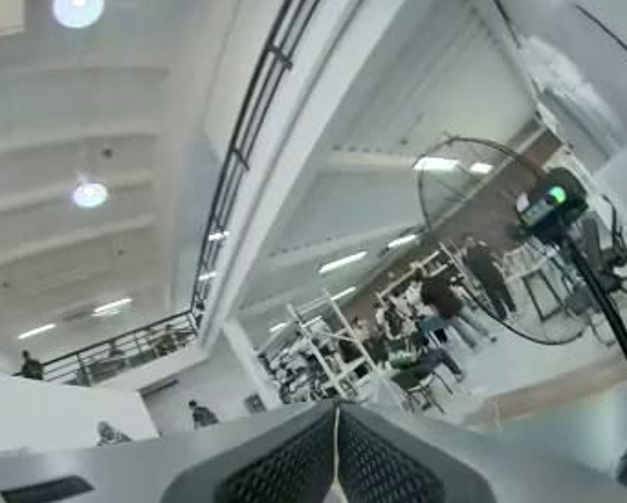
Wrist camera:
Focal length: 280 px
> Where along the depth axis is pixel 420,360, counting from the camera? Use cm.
292.7
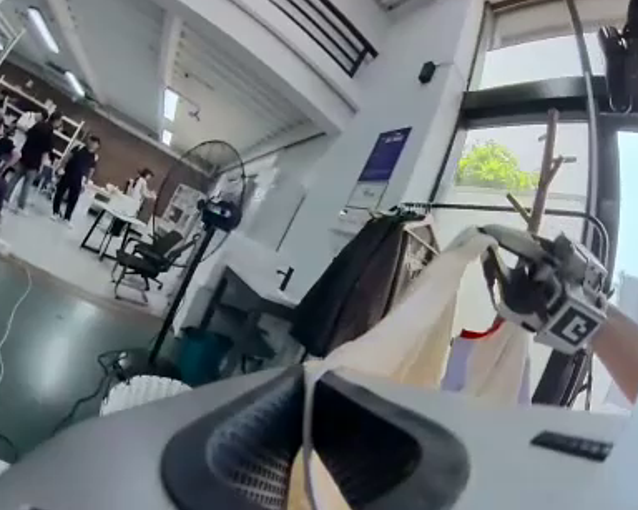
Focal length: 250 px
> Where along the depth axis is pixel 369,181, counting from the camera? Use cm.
168.6
